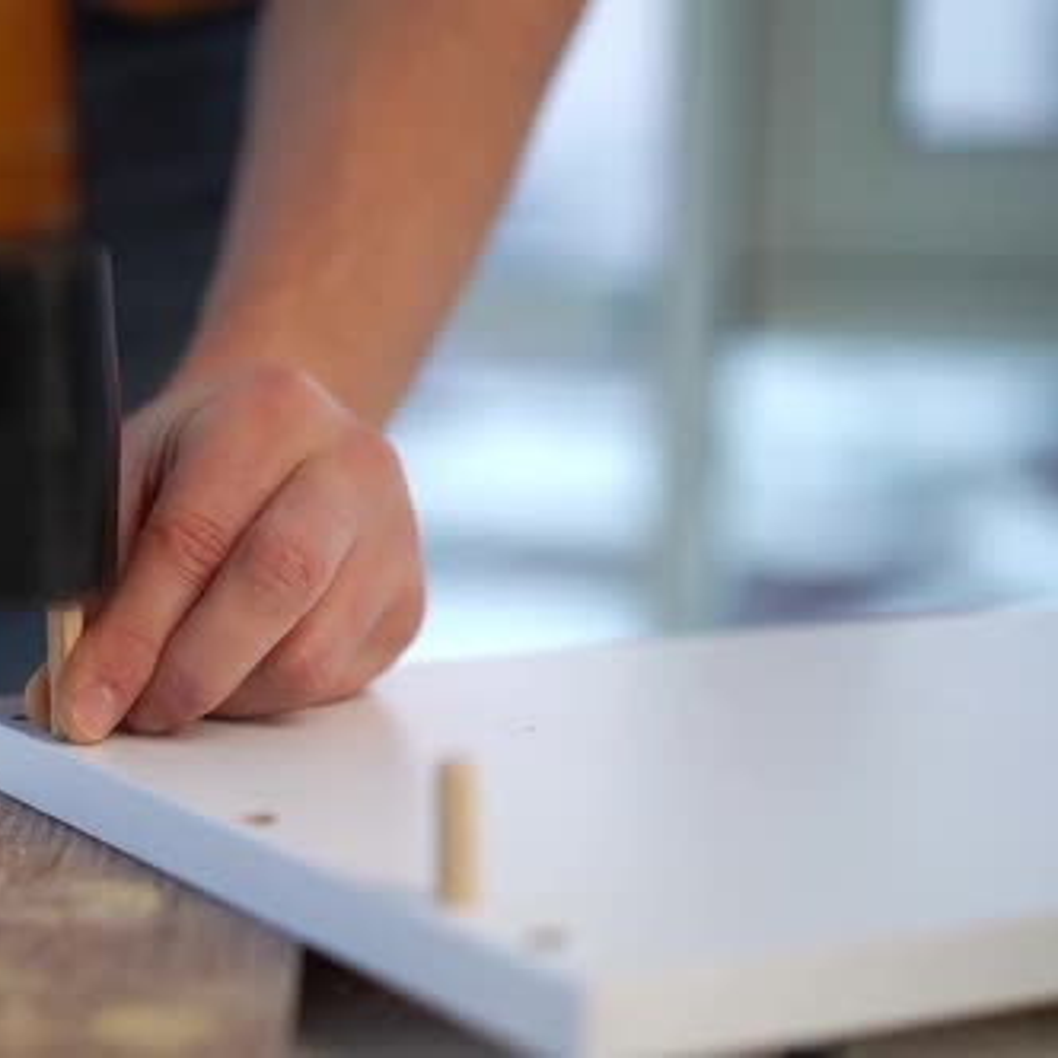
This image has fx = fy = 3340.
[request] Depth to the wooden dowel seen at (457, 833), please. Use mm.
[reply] 692mm
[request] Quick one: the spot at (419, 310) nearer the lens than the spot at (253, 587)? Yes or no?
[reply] no
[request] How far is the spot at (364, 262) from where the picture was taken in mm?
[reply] 988mm
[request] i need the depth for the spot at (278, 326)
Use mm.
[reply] 972mm
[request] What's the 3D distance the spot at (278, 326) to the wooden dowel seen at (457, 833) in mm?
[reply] 307mm
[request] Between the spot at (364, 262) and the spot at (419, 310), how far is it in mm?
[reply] 29mm
